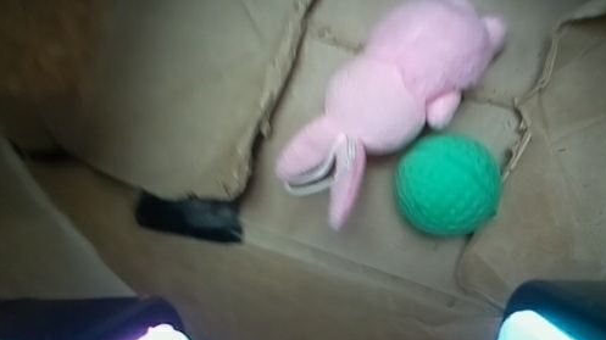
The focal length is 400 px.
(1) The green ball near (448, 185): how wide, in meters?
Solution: 0.038
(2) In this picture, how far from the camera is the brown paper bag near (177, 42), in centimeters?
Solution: 17.8
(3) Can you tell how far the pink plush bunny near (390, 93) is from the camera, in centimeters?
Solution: 13.7
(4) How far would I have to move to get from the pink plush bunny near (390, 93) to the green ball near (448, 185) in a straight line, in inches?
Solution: 1.5
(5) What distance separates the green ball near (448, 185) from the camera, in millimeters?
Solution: 139
